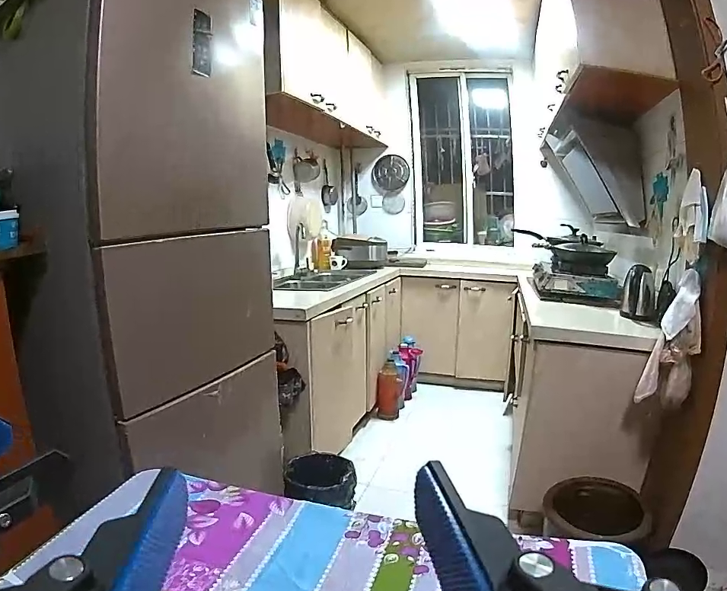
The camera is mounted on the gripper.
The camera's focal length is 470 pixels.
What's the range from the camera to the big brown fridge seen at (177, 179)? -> 91.7 cm
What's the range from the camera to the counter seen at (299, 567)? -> 48.2 cm
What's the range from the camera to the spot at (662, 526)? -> 117.5 cm
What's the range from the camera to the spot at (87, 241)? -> 76.9 cm
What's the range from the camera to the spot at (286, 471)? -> 158.1 cm
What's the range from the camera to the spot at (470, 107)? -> 331.8 cm
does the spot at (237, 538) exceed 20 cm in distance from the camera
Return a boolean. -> true
